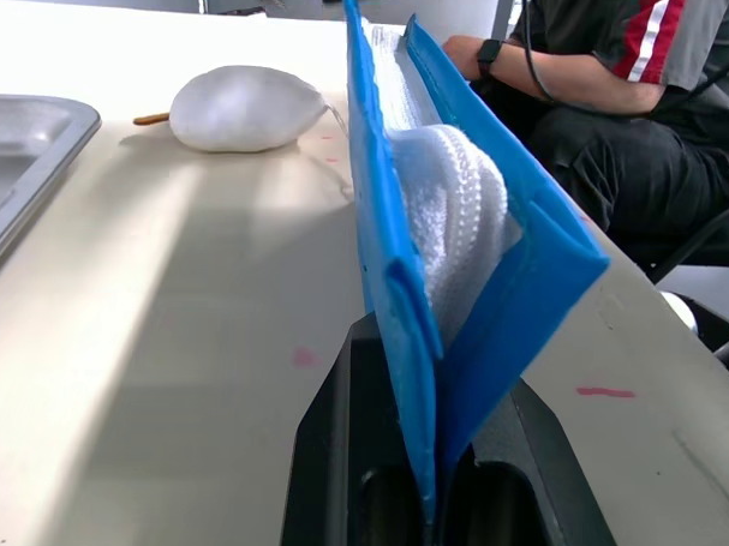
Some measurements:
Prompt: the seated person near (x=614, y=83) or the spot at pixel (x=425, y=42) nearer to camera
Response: the spot at pixel (x=425, y=42)

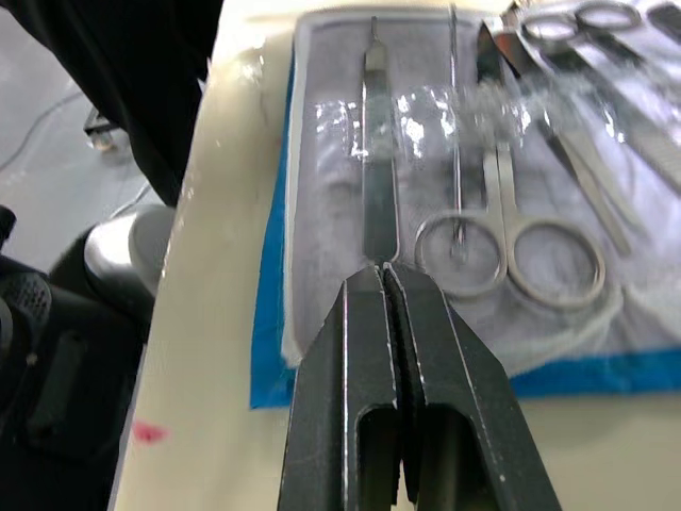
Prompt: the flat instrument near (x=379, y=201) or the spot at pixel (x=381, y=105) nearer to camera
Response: the flat instrument near (x=379, y=201)

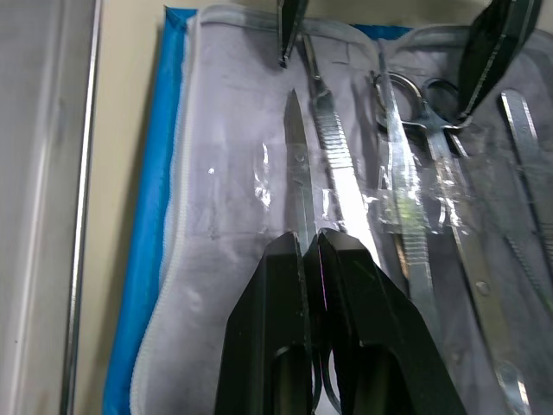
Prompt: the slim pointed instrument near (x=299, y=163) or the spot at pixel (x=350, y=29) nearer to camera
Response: the slim pointed instrument near (x=299, y=163)

